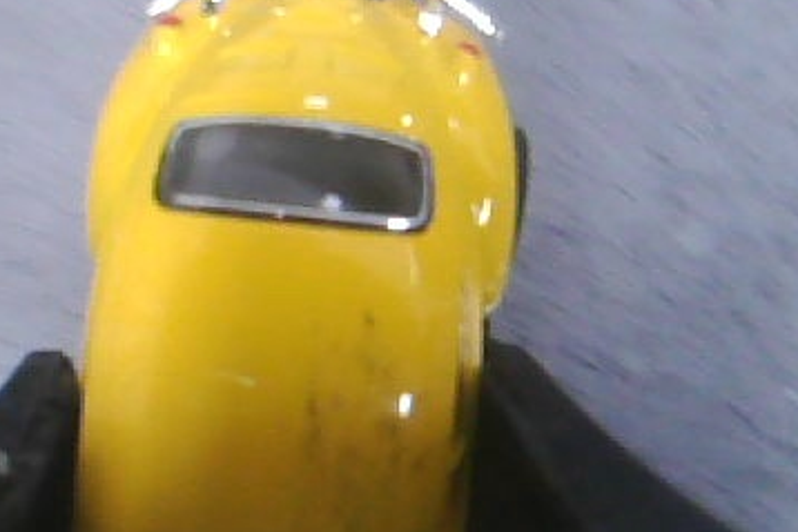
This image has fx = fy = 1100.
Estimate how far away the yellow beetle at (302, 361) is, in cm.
10.0
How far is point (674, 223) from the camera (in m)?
0.240
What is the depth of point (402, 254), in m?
0.097
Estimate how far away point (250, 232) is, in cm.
9.8
